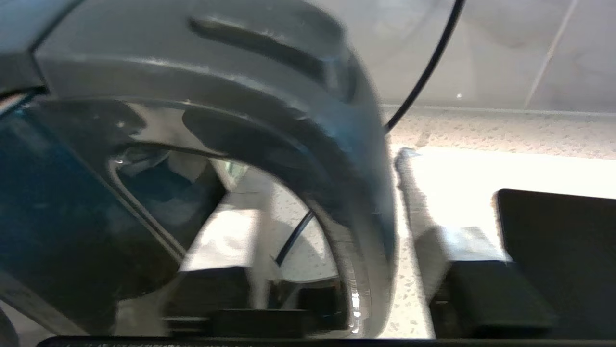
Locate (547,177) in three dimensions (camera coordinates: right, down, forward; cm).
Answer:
(22.6, -0.2, 29.6)

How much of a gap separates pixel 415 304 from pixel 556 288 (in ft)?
0.34

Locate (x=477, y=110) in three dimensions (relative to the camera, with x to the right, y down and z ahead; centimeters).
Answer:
(18.7, -7.7, 34.8)

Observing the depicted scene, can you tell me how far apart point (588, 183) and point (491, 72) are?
136 mm

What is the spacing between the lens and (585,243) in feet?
0.83

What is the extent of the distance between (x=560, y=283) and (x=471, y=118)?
18.6 centimetres

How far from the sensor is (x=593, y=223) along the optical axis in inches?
10.31

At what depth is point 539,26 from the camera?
255 mm

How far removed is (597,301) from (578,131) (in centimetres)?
17.8

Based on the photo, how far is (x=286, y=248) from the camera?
282 millimetres

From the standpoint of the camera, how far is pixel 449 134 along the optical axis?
0.35 meters

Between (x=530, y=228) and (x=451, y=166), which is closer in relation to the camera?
(x=530, y=228)

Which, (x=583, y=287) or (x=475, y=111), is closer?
(x=583, y=287)

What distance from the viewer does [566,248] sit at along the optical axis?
0.825 ft

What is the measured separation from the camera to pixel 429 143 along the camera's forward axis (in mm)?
356

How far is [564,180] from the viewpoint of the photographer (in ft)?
0.95

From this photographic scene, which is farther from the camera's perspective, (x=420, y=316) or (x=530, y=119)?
(x=530, y=119)

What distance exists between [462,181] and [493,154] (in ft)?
0.15

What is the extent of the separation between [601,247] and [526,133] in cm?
12.8

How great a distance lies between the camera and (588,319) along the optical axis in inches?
8.46

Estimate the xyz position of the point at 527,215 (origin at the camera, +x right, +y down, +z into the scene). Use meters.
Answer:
(0.192, 0.032, 0.275)
